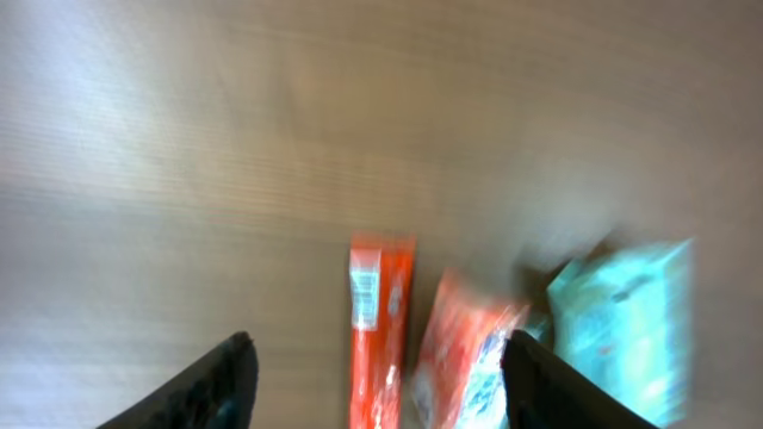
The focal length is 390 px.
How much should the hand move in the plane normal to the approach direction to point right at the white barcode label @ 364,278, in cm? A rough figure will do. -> 1cm left and 5cm down
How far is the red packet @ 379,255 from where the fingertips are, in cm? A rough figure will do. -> 11cm
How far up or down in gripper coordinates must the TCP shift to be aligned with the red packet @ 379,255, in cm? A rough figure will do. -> 4cm down
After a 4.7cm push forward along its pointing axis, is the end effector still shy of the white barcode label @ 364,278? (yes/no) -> yes
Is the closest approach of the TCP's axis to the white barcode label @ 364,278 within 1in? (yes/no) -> no
